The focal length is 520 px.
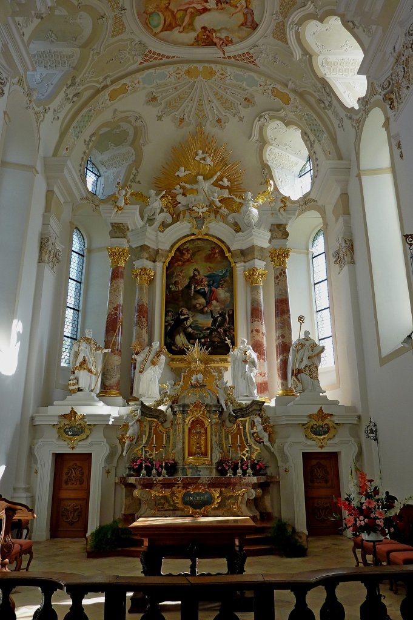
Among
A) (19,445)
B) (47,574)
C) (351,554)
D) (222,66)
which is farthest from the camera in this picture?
(222,66)

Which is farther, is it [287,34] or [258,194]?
[258,194]

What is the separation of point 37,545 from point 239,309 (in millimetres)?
7839

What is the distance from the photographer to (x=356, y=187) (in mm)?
12094

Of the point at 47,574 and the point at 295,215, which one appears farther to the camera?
the point at 295,215

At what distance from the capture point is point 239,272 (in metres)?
15.3

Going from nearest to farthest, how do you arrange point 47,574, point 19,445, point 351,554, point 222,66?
point 47,574 < point 351,554 < point 19,445 < point 222,66

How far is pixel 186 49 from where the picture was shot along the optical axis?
13695mm

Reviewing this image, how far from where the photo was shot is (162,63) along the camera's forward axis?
13992 millimetres

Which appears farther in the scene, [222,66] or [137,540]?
[222,66]

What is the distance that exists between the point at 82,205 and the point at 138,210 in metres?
1.64

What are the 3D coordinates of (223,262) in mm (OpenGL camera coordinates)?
(511, 1434, -15539)

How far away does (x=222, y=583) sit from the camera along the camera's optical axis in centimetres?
269

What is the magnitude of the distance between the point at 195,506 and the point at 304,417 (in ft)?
9.99

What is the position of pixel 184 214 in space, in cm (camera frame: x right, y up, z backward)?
(-67, 292, -1580)

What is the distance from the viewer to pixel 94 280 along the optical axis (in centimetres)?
1563

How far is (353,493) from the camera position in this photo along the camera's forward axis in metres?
8.81

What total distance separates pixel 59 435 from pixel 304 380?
5.70m

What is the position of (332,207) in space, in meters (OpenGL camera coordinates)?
(3.39, 2.74, -13.86)

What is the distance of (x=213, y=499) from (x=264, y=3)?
11.3m

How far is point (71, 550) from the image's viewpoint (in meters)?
9.73

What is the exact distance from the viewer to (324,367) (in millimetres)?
14281

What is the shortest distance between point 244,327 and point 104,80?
25.3 ft
